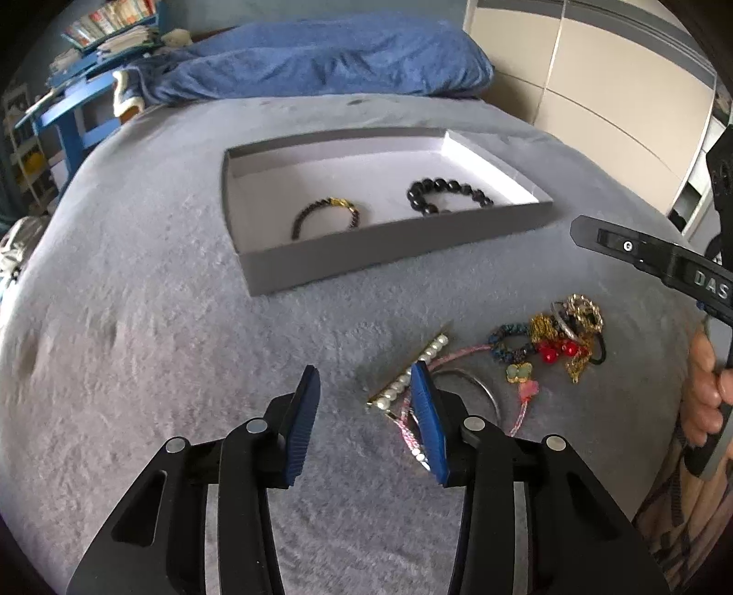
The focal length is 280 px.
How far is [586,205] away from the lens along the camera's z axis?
0.334 m

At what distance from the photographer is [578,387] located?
138 millimetres

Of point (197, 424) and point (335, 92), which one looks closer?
point (197, 424)

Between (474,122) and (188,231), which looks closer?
(188,231)

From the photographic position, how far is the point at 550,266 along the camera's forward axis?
8.41 inches

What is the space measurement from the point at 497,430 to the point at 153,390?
0.535 feet

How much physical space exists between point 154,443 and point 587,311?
11.86 inches

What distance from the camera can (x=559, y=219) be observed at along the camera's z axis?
278 millimetres

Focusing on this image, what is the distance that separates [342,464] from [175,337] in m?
0.120

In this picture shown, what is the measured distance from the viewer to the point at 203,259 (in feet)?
0.604

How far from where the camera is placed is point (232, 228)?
0.161 meters

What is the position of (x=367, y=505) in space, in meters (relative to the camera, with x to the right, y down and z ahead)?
(0.001, 0.087, 0.098)

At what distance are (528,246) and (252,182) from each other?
0.279 m

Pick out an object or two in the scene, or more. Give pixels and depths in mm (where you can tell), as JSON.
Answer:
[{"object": "pink cord", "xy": [458, 355]}, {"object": "grey blanket", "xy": [161, 321], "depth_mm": 147}, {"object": "black bead bracelet", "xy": [447, 195]}, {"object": "shallow grey tray", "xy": [397, 253], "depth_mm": 188}, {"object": "silver bangle", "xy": [481, 385]}, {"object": "blue duvet", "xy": [321, 60]}]

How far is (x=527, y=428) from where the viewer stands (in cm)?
12.3

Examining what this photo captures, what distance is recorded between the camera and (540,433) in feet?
0.396

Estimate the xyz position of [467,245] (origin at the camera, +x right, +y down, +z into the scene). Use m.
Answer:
(0.082, -0.046, 0.216)

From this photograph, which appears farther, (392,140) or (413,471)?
(392,140)
